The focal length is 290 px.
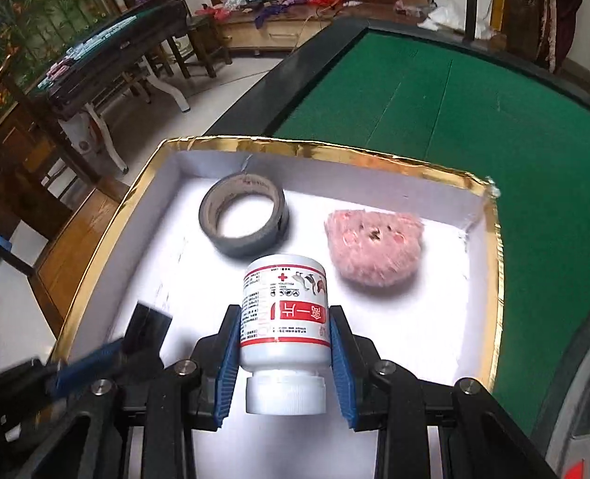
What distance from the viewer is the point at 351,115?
0.247 m

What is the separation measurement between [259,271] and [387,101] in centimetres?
22.9

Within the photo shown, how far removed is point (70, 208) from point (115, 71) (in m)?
0.776

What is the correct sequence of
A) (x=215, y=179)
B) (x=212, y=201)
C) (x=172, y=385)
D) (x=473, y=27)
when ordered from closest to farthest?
(x=172, y=385) → (x=212, y=201) → (x=215, y=179) → (x=473, y=27)

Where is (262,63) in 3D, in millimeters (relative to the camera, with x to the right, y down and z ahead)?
(-221, -1265, 1793)

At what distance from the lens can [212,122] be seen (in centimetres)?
152.4

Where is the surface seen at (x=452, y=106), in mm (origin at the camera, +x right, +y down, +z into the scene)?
(158, -132, 235)

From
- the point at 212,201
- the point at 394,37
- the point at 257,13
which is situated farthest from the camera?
the point at 257,13

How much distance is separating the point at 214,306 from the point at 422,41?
0.421 metres

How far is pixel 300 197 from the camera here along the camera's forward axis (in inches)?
7.83

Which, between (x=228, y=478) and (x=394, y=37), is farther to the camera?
(x=394, y=37)

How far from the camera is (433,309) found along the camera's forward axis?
15.0 cm

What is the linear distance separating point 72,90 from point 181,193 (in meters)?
1.215

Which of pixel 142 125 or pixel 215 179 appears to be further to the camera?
pixel 142 125

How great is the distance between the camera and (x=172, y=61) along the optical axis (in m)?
2.094

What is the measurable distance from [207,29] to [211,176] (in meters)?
2.068

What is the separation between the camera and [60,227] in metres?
0.657

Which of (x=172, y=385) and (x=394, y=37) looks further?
(x=394, y=37)

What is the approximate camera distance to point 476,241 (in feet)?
0.492

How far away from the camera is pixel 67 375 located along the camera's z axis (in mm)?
98

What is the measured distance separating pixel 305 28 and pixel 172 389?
200.1 cm

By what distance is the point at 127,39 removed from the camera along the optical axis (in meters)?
0.946

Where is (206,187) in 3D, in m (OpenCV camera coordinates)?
(-0.069, -0.041, 0.215)
